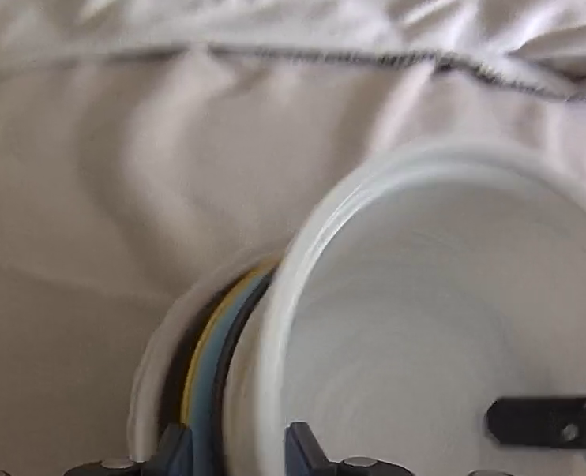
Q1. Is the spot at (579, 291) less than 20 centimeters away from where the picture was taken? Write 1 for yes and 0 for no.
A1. 1

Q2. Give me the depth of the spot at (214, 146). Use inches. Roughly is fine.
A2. Roughly 14 inches.

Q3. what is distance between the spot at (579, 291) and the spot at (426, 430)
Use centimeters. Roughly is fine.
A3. Around 6 centimeters, point to point.

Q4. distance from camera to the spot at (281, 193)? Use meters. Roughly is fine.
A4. Around 0.35 meters.

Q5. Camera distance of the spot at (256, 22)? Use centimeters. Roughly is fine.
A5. 43 centimeters or so.

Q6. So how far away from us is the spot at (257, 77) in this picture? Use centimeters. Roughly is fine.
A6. Its depth is about 41 centimeters.

